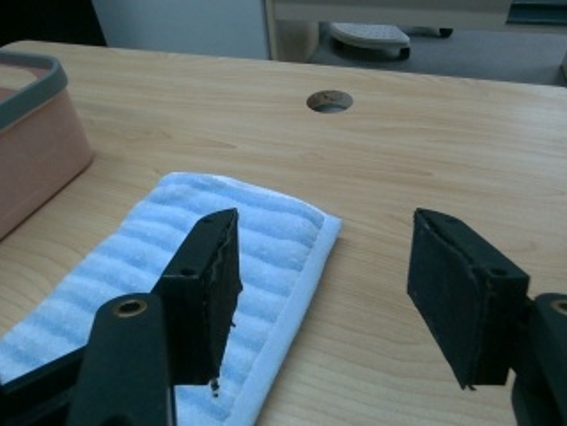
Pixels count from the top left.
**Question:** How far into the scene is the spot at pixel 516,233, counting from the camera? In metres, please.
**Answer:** 0.259 m.

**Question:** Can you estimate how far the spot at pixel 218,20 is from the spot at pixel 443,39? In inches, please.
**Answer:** 44.9 in.

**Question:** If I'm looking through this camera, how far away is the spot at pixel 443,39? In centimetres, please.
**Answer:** 188.4 cm.

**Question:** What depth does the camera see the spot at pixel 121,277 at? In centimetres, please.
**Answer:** 23.6 cm.

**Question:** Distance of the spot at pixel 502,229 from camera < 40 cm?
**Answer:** Yes.

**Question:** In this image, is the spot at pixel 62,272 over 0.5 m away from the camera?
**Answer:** No.

